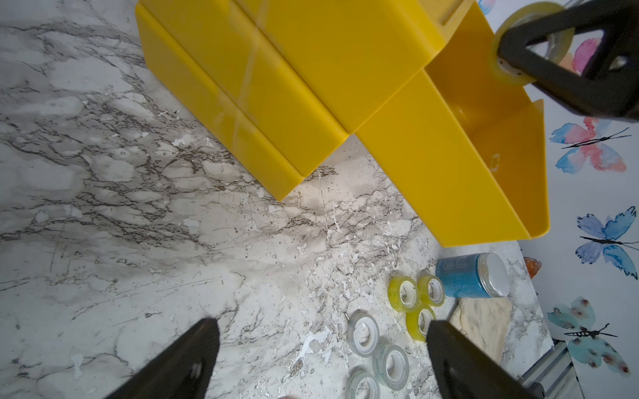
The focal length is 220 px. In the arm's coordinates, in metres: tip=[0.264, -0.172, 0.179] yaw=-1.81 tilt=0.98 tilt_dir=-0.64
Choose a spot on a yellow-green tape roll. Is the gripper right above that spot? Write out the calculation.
Yellow-green tape roll: at (402, 287)
Spot straight below the gripper: (239, 315)
Offset right in the image: about 0.239 m
Offset up in the image: about 0.033 m
Image right, in the arm's axes = (cos(yaw), sin(yaw)) = (cos(-1.81), sin(-1.81)) = (-0.237, -0.972)
Image up, in the arm's axes = (-sin(yaw), cos(yaw)) = (0.972, -0.237)
Move = offset right * image right + offset up * image up = 0.239 * (-0.237, -0.972) + 0.033 * (0.972, -0.237) = (-0.025, -0.240) m
New position = tip + move = (0.264, -0.172) + (-0.025, -0.240) = (0.239, -0.412) m
Length of the move = sqrt((-0.025)^2 + (-0.240)^2) = 0.241 m
Lined up (within 0.02 m)? 0.241 >= 0.02, so no
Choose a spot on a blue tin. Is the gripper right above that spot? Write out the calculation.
Blue tin: at (473, 276)
Spot straight below the gripper: (239, 315)
Offset right in the image: about 0.326 m
Offset up in the image: about 0.047 m
Image right, in the arm's axes = (cos(yaw), sin(yaw)) = (cos(-1.81), sin(-1.81)) = (-0.237, -0.972)
Image up, in the arm's axes = (-sin(yaw), cos(yaw)) = (0.972, -0.237)
Move = offset right * image right + offset up * image up = 0.326 * (-0.237, -0.972) + 0.047 * (0.972, -0.237) = (-0.032, -0.328) m
New position = tip + move = (0.264, -0.172) + (-0.032, -0.328) = (0.232, -0.500) m
Length of the move = sqrt((-0.032)^2 + (-0.328)^2) = 0.330 m
Lined up (within 0.02 m)? 0.330 >= 0.02, so no
